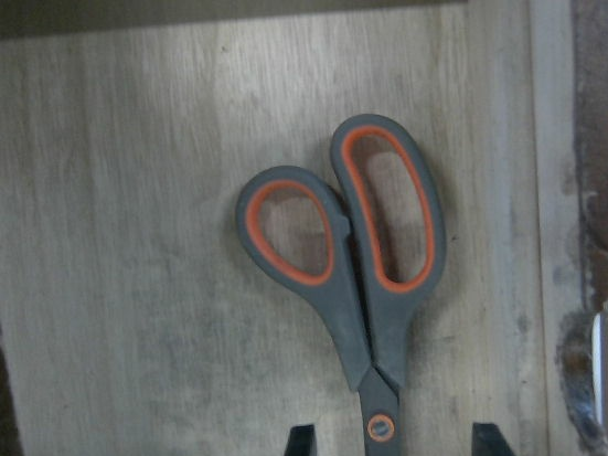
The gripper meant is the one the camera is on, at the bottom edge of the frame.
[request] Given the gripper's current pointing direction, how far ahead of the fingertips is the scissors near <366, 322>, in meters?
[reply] 0.050 meters
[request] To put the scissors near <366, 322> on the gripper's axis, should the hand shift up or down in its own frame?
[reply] up
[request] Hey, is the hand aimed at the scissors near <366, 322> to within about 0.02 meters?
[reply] nope
